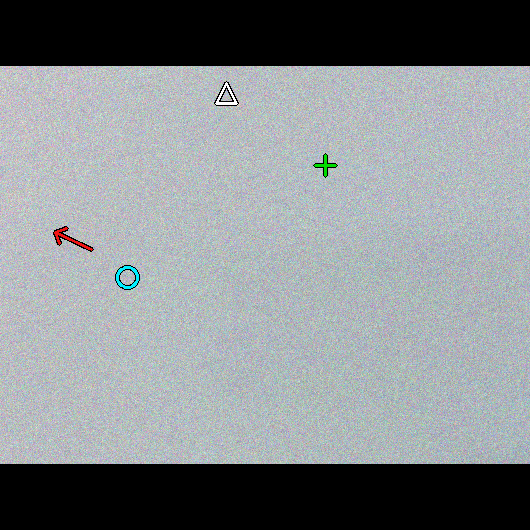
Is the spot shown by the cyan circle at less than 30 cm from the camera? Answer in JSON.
{"result": false}

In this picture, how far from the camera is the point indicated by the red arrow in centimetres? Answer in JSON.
{"result_cm": 65.2}

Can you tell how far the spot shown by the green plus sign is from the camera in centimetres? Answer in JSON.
{"result_cm": 63.2}

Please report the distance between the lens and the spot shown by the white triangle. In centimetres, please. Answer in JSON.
{"result_cm": 61.9}

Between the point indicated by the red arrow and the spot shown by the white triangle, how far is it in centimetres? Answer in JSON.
{"result_cm": 13.8}

